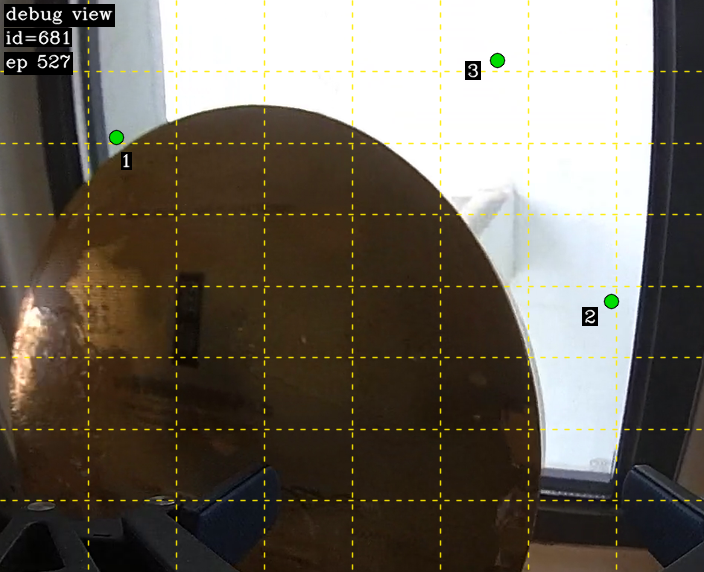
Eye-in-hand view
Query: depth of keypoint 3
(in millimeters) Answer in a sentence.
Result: The photo places keypoint 3 at a depth of 286 mm.
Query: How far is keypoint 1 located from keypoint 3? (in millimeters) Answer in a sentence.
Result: A string stretched from keypoint 1 to keypoint 3 would measure 267 mm.
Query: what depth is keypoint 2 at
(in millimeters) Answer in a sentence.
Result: The photo places keypoint 2 at a depth of 306 mm.
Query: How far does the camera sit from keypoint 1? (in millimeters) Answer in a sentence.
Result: The distance between the lens and keypoint 1 is 375 mm.
